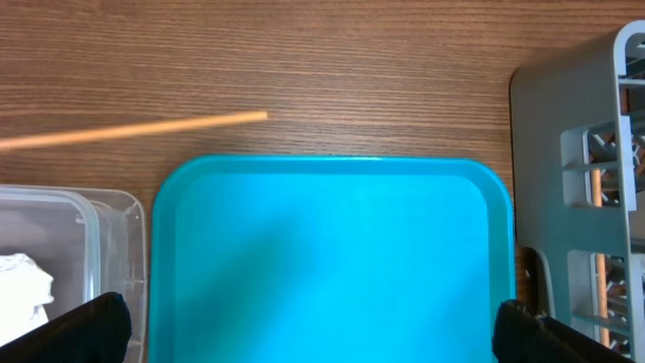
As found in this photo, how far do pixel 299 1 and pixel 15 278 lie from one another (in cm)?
29.4

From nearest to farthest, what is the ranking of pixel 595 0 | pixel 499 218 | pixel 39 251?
pixel 39 251, pixel 499 218, pixel 595 0

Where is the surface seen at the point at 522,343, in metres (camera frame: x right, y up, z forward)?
(0.044, -0.035, 0.085)

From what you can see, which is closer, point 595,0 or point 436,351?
point 436,351

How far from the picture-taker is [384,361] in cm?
32.6

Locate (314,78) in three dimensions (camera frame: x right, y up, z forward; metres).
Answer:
(-0.007, 0.090, 0.335)

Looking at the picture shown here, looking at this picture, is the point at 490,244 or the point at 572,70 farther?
the point at 490,244

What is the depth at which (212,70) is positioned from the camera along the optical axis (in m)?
0.319

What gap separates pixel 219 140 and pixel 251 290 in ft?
0.412

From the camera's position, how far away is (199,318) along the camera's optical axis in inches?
11.86

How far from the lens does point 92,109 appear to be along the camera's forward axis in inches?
11.77

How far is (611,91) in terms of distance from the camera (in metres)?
0.271

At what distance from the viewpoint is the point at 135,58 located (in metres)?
0.308

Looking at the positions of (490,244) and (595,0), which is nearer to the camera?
(490,244)

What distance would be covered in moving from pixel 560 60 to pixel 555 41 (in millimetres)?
85

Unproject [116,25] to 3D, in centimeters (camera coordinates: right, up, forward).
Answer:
(-16.9, 12.8, 30.6)

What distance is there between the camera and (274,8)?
1.089 feet

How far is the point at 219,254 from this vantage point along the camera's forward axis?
307 mm

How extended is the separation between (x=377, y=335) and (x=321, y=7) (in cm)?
28.9

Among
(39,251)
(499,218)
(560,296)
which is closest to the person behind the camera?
(39,251)

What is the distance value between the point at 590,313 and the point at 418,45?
260mm

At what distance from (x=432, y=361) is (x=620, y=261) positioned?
0.163 metres

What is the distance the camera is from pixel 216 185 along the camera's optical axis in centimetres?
31.0
